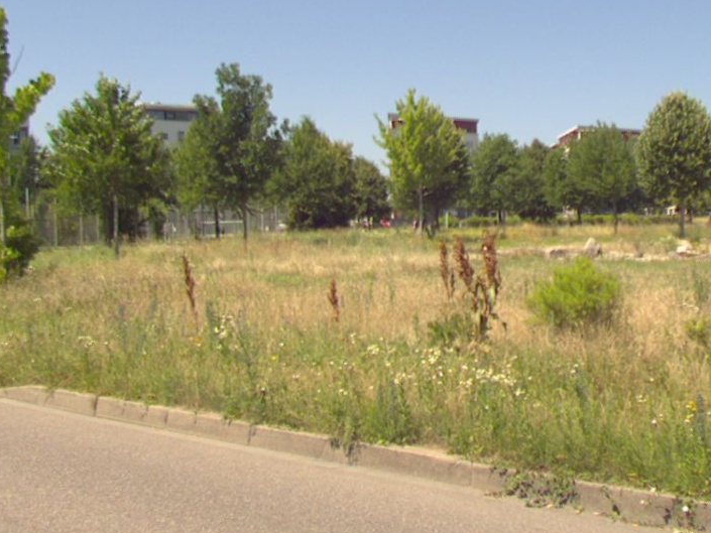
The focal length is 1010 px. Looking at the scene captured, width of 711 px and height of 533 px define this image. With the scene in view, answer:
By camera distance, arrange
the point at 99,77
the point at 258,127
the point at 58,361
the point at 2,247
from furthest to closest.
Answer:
the point at 258,127, the point at 99,77, the point at 2,247, the point at 58,361

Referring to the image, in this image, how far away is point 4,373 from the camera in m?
10.3

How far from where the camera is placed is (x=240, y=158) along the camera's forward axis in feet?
171

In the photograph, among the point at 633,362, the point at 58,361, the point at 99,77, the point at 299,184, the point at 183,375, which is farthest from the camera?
the point at 299,184

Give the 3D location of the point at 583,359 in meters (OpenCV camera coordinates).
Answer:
(2.00, 0.78, 8.78)

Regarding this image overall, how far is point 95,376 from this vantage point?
9.23m

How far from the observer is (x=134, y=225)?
2773 inches

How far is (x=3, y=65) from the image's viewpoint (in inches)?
749

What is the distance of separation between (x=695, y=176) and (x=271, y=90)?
2214 cm

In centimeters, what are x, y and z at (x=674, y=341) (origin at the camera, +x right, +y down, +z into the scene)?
(295, 67, 923)

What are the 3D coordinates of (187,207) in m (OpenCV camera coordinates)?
(-12.75, -4.47, 76.87)

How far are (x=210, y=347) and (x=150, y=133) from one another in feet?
59.2

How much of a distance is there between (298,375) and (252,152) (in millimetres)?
42735

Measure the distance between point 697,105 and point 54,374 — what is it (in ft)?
159

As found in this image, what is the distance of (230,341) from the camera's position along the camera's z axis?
30.3ft

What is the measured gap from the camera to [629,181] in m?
64.0

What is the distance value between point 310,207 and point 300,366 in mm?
67067

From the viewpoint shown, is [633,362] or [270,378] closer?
[633,362]

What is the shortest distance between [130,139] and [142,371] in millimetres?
19426

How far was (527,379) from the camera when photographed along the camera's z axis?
7729mm

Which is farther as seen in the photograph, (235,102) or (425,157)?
(235,102)

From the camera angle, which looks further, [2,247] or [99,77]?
[99,77]

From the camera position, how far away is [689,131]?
51335 millimetres
